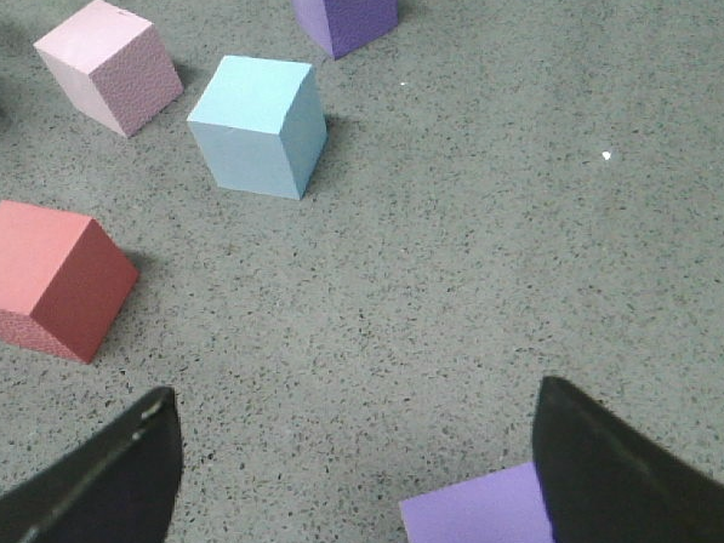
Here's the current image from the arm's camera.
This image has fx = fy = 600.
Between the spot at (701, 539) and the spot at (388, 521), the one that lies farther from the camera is the spot at (388, 521).
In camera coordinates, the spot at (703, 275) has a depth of 33.0 centimeters.
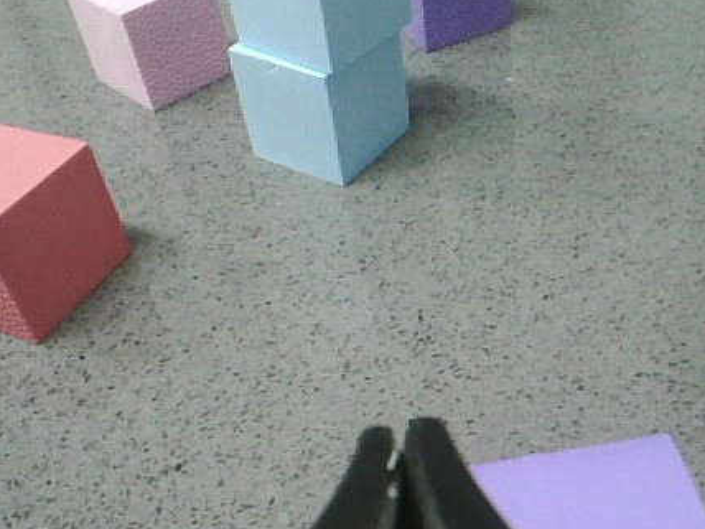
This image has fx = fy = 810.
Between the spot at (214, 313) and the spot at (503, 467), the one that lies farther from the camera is the spot at (214, 313).
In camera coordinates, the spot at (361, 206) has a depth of 38.7 centimeters.
